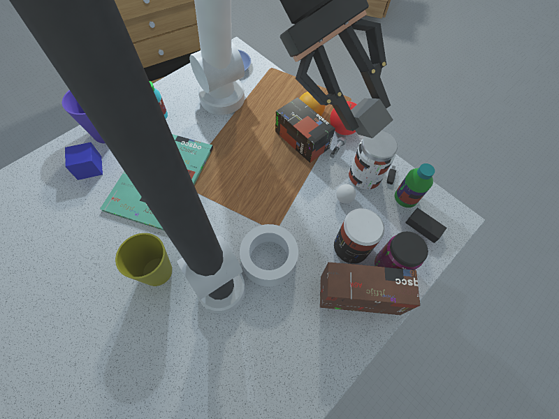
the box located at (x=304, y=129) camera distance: 736 millimetres
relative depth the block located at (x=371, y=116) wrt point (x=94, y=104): 169 millimetres
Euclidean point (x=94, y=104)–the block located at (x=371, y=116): 295 millimetres
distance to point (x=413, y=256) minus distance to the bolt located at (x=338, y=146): -220 millimetres
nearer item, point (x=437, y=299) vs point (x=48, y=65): Point (x=437, y=299)
